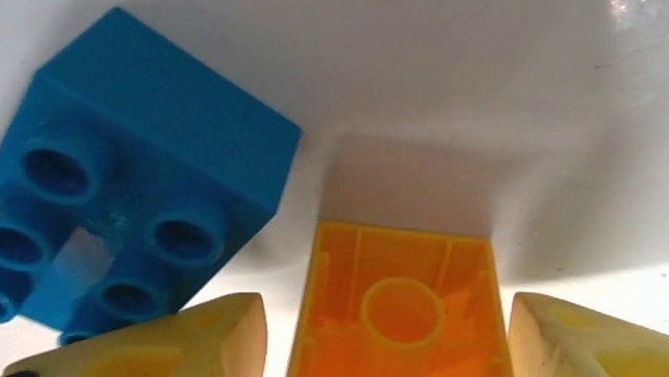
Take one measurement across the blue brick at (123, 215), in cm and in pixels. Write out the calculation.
Real size: about 3.1 cm
Endpoints: (4, 136), (212, 274)
Size in pixels = sqrt((212 - 4)^2 + (274 - 136)^2) = 250 px
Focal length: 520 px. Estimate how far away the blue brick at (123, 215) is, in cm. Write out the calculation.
Distance = focal length * real size / size in pixels = 520 * 3.1 / 250 = 6.4 cm
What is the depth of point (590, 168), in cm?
8.3
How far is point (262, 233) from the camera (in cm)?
9.5
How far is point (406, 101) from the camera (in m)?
0.077
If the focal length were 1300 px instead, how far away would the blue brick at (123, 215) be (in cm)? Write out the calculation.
Distance = focal length * real size / size in pixels = 1300 * 3.1 / 250 = 16.1 cm
